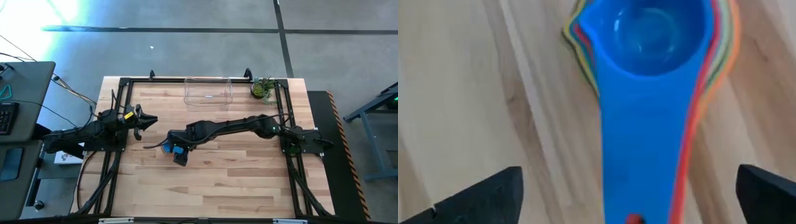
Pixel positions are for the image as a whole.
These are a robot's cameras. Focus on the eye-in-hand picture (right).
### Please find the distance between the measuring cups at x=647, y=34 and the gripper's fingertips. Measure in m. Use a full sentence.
From the end effector fingertips to the measuring cups at x=647, y=34 it is 0.073 m.

